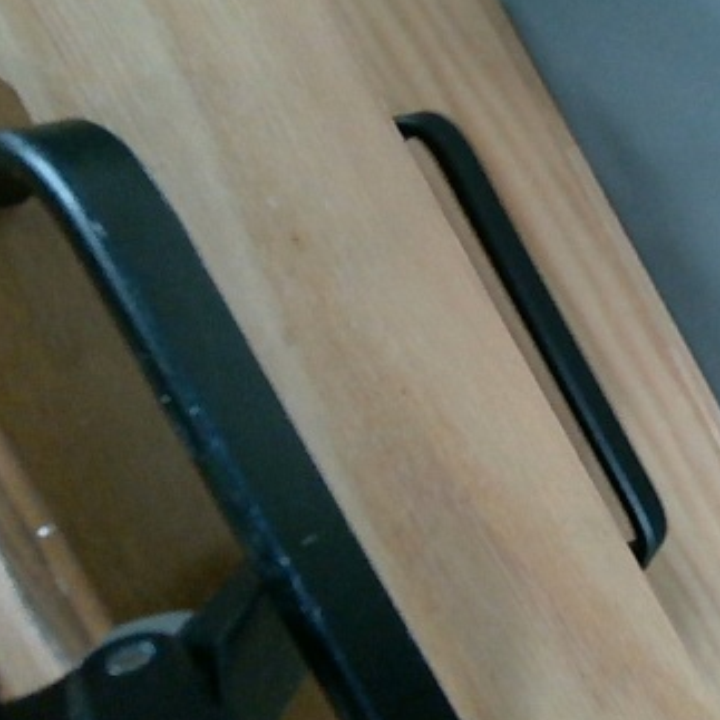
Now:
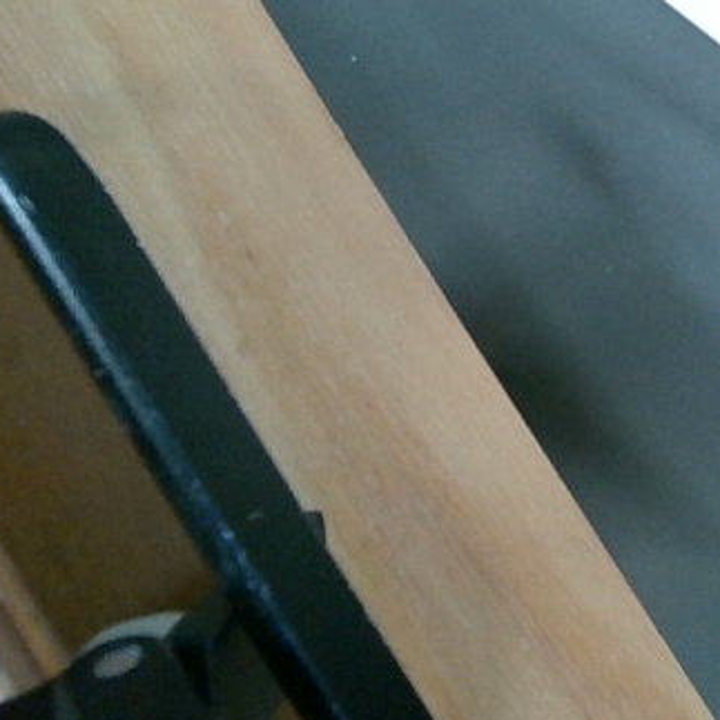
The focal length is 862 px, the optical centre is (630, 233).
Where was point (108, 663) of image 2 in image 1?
on the gripper
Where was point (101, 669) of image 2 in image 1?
on the gripper
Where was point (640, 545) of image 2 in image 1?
out of view
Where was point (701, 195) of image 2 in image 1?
out of view
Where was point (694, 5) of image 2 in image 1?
out of view
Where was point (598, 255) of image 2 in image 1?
out of view
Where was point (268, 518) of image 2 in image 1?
on the gripper
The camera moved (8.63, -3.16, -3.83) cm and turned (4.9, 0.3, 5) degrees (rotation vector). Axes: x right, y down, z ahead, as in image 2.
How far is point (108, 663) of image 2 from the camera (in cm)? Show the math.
Same point in image 1: it moves with the camera, so can't triangulate
Depth ≈ 9.6 cm
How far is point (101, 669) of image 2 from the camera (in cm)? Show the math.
Same point in image 1: it moves with the camera, so can't triangulate
Depth ≈ 9.5 cm
